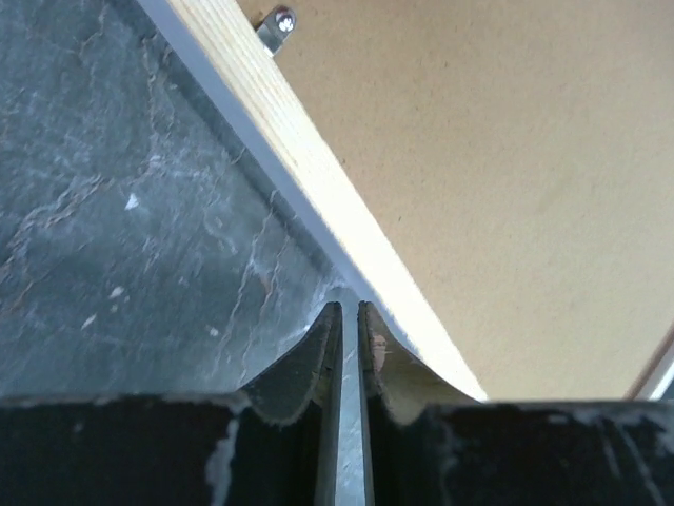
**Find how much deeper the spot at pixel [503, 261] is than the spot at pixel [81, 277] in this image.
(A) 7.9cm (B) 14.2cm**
(A) 7.9cm

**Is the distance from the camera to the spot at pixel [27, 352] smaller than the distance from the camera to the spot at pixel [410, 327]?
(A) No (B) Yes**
(B) Yes

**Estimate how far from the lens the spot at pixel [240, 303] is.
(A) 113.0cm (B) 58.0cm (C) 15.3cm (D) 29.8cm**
(C) 15.3cm

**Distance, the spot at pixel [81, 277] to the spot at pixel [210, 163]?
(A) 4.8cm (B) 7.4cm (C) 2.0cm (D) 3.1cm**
(A) 4.8cm

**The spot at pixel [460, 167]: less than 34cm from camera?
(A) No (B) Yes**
(B) Yes

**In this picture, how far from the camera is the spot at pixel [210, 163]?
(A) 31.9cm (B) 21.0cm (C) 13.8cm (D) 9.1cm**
(C) 13.8cm

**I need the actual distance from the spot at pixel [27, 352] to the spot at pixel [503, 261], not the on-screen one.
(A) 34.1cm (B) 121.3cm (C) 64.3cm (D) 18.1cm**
(D) 18.1cm

